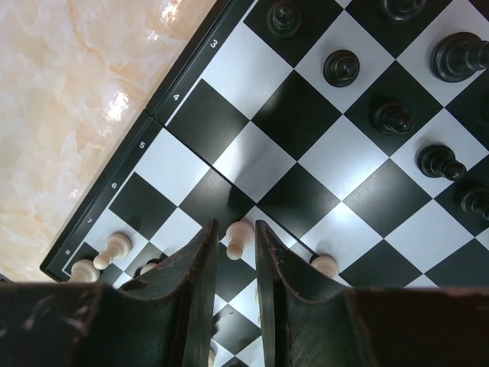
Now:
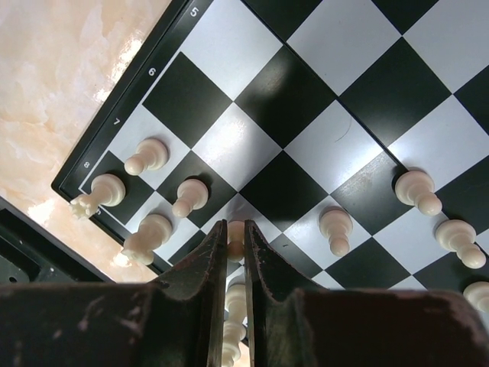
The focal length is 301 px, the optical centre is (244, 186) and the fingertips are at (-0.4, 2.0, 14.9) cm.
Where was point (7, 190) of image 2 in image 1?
[4, 267]
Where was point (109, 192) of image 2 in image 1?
[85, 275]
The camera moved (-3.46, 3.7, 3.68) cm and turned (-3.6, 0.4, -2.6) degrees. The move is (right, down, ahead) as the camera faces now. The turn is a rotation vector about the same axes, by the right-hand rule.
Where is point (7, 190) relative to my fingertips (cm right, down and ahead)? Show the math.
Match in image 1: (4, 267)
Lens distortion: small
Corrected for the turn = (4, 267) rotated by (3.6, -0.4, 2.6) degrees = (1, 237)
Parallax in y = 237 - 190 = 47 px
Pixels from centre = 237 - 186 = 51 px
Depth = (focal length · move down - pixels from centre · move ahead) / parallax = (301 · 3.7 - 51 · 3.68) / 47 = (1113.7 - 187.68) / 47 = 926.02 / 47 = 19.7 cm
Right of the camera ≈ -15.8 cm
Down from the camera ≈ 0.3 cm
From the fingertips = (right, down, depth) - fingertips = (-15.8, 0.3, 19.7) - (-0.4, 2.0, 14.9) = (-15.4, -1.7, 4.8) cm
Would the fingertips close on that exact spot? no
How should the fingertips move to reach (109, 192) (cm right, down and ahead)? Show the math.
Match in image 1: (85, 275)
Lens distortion: small
Corrected for the turn = (85, 275) rotated by (3.6, -0.4, 2.6) degrees = (81, 248)
Parallax in y = 248 - 192 = 56 px
Pixels from centre = 248 - 186 = 62 px
Depth = (focal length · move down - pixels from centre · move ahead) / parallax = (301 · 3.7 - 62 · 3.68) / 56 = (1113.7 - 228.16) / 56 = 885.54 / 56 = 15.8 cm
Right of the camera = (x - centre x) · depth / focal length = (109 - 244) · 15.8 / 301 = -7.1 cm
Down from the camera = (y - centre y) · depth / focal length = (192 - 186) · 15.8 / 301 = 0.3 cm
From the fingertips = (right, down, depth) - fingertips = (-7.1, 0.3, 15.8) - (-0.4, 2.0, 14.9) = (-6.7, -1.7, 0.9) cm
Would the fingertips close on that exact spot? no
